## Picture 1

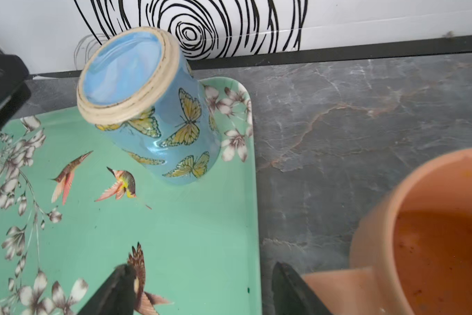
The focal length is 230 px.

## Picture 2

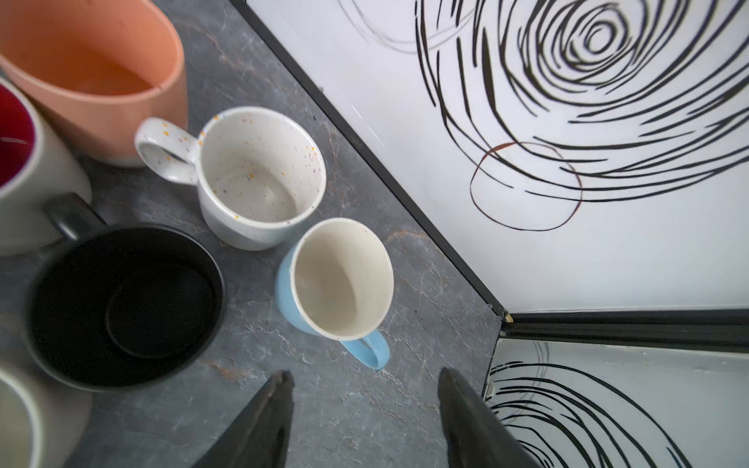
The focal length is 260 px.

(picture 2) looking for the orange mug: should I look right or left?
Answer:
left
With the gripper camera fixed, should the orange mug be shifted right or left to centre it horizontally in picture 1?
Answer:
left
